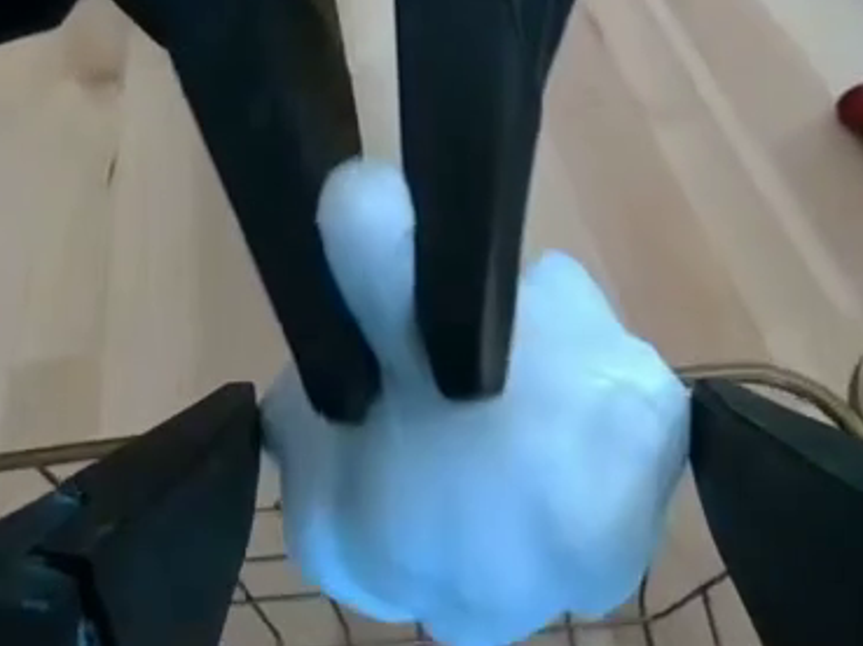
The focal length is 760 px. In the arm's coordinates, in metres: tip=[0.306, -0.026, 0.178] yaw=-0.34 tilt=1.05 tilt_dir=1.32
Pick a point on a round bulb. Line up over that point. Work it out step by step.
Round bulb: pixel (560, 413)
Going straight down, the gripper lands at: (466, 420)
Gap right in the picture ≈ 0.011 m
Gap up in the picture ≈ -0.011 m
Picture right, in the arm's axes = (cos(yaw), sin(yaw)) = (cos(-0.34), sin(-0.34)) = (0.943, -0.333)
Picture up, in the arm's axes = (-sin(yaw), cos(yaw)) = (0.333, 0.943)
Move = gap right × picture right + gap up × picture up = 0.011 × (0.943, -0.333) + (-0.011) × (0.333, 0.943) = (0.007, -0.014) m
New position = tip + move = (0.306, -0.026) + (0.007, -0.014) = (0.313, -0.040) m
Length of the move = √(0.007² + (-0.014)²) = 0.016 m
Already lined up (within 0.02 m)? 0.016 < 0.02, so yes
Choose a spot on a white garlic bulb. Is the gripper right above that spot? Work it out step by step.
White garlic bulb: pixel (489, 462)
Going straight down, the gripper lands at: (466, 420)
Gap right in the picture ≈ 0.003 m
Gap up in the picture ≈ -0.016 m
Picture right, in the arm's axes = (cos(yaw), sin(yaw)) = (cos(-0.34), sin(-0.34)) = (0.943, -0.333)
Picture up, in the arm's axes = (-sin(yaw), cos(yaw)) = (0.333, 0.943)
Move = gap right × picture right + gap up × picture up = 0.003 × (0.943, -0.333) + (-0.016) × (0.333, 0.943) = (-0.002, -0.016) m
New position = tip + move = (0.306, -0.026) + (-0.002, -0.016) = (0.304, -0.042) m
Length of the move = √((-0.002)² + (-0.016)²) = 0.016 m
Lined up (within 0.02 m)? 0.016 < 0.02, so yes
